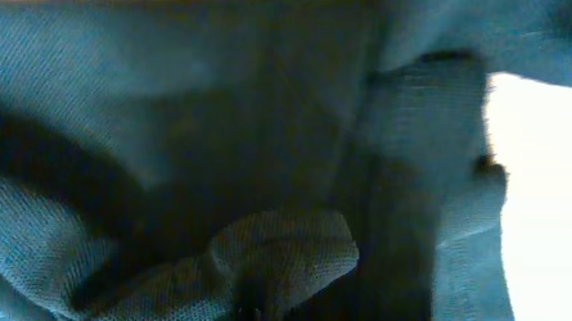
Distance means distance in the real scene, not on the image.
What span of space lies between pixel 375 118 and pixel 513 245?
3.42 inches

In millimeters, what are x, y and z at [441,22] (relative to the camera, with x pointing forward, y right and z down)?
(98, 36, -32)

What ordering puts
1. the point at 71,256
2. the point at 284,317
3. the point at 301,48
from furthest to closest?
1. the point at 71,256
2. the point at 301,48
3. the point at 284,317

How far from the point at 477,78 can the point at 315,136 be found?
0.04 metres

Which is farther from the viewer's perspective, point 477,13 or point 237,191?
point 237,191

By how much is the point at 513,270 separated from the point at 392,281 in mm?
64

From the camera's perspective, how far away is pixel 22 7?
9.9 centimetres

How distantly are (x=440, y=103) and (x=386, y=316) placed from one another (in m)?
0.07

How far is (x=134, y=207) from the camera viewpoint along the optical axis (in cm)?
13.4

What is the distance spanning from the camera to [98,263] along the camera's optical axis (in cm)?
13.3

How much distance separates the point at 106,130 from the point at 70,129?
0.034 ft

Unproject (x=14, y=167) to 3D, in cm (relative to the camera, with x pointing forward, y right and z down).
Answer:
(12.4, -8.3, 0.2)

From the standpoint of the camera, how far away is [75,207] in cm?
12.8

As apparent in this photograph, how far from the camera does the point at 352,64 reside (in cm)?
10.7

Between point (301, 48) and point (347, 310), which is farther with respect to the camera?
point (347, 310)

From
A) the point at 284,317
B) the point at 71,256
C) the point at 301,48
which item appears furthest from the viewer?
the point at 71,256

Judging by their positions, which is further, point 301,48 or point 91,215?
point 91,215

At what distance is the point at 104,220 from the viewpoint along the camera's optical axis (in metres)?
0.13

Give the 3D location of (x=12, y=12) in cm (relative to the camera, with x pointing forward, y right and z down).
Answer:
(9.9, -6.6, -3.6)

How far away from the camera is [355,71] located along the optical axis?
0.11 meters

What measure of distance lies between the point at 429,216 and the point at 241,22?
80 mm

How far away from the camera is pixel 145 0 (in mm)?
99

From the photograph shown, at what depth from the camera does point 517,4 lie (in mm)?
98
